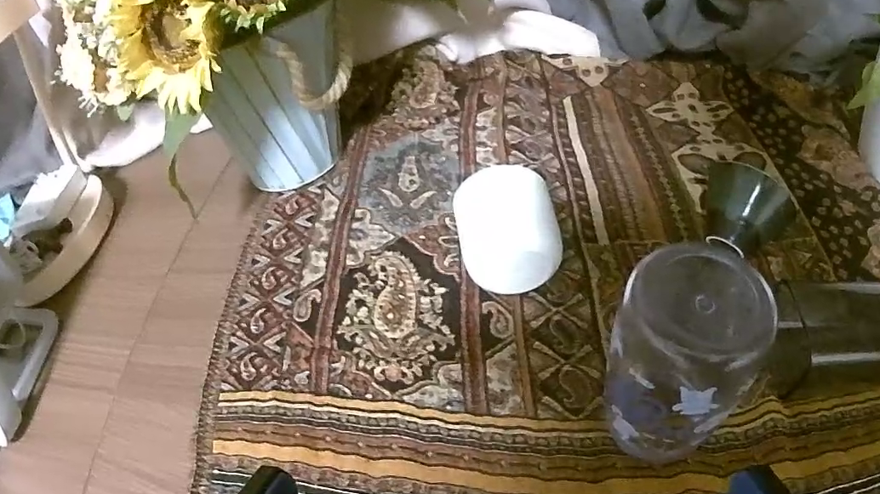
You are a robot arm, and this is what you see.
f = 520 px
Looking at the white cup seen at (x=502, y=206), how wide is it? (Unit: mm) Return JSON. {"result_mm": 63}
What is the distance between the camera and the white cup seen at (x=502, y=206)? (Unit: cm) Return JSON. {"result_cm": 32.5}
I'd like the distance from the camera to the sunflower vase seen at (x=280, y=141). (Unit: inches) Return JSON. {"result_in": 15.4}
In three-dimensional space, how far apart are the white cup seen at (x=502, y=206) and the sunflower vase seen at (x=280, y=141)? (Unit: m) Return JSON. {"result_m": 0.216}
